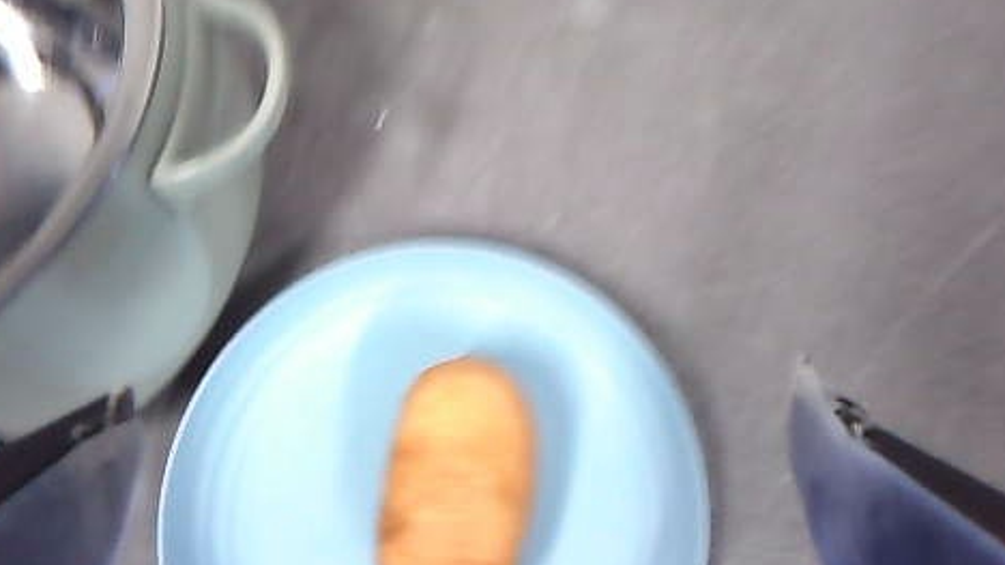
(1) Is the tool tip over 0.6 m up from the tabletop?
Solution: No.
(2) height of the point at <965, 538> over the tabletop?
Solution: 0.310 m.
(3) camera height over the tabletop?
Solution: 0.390 m.
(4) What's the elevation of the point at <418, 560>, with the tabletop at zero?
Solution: 0.054 m.
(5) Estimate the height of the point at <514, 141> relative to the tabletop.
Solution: 0.000 m.
